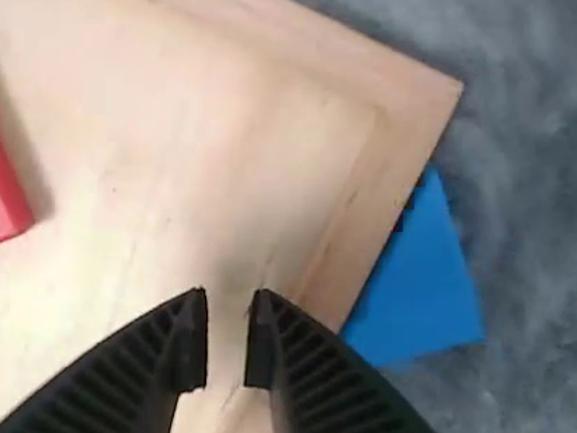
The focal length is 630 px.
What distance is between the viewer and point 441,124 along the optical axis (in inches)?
4.68

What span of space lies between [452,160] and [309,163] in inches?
1.11

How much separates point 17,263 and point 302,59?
71 millimetres

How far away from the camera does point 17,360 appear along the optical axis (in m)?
0.13

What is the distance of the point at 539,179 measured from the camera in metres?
0.13

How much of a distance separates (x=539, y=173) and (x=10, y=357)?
0.376ft

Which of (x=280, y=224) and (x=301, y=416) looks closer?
(x=301, y=416)

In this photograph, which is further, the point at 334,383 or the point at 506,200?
the point at 506,200

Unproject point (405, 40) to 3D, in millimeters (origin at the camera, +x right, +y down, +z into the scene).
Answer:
(22, -34, 122)

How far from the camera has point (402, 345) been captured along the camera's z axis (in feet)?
0.41

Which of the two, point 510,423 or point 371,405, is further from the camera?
point 510,423

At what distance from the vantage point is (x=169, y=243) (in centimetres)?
12.8

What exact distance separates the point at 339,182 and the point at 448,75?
2.9cm

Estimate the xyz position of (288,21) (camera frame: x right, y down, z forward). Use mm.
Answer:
(0, -35, 115)

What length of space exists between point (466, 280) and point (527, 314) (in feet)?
0.07

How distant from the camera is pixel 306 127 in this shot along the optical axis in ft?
0.41

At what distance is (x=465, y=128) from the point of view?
126 millimetres

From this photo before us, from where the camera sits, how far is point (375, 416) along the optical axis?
91mm

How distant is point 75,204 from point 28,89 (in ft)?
0.08

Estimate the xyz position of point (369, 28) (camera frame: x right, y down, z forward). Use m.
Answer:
(0.015, -0.036, 0.121)

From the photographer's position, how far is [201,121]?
0.12 m
